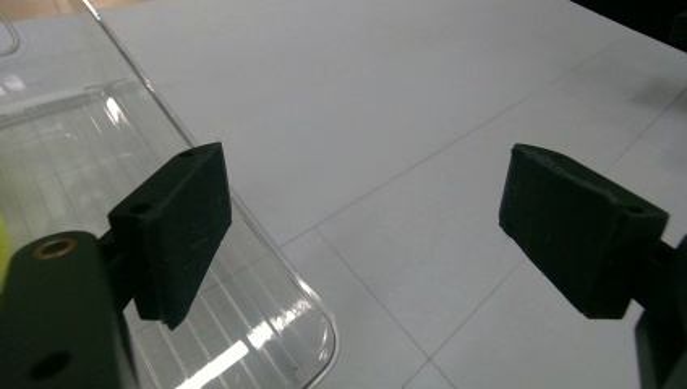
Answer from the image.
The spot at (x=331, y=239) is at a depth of 20 cm.
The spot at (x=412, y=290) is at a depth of 19 cm.
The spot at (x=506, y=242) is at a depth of 22 cm.
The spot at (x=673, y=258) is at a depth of 6 cm.
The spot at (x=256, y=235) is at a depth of 19 cm.
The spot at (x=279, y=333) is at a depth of 17 cm.
